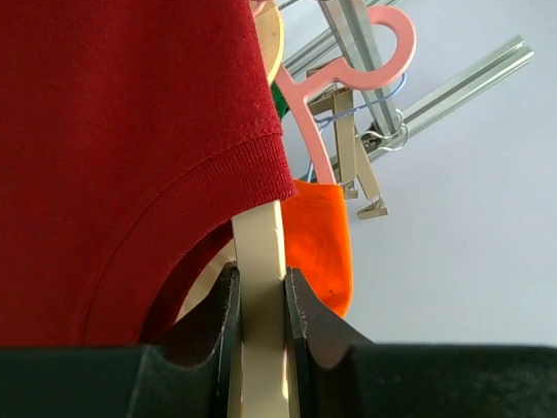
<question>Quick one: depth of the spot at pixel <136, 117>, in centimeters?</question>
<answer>around 13 cm</answer>
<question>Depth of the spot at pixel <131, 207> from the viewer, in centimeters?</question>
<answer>around 12 cm</answer>
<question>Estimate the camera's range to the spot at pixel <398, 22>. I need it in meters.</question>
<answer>around 0.36 m</answer>
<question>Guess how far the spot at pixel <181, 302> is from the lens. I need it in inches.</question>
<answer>around 5 in</answer>
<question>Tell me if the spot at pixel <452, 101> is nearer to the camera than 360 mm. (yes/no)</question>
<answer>no</answer>
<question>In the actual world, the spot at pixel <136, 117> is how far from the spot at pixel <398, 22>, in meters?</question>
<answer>around 0.31 m</answer>
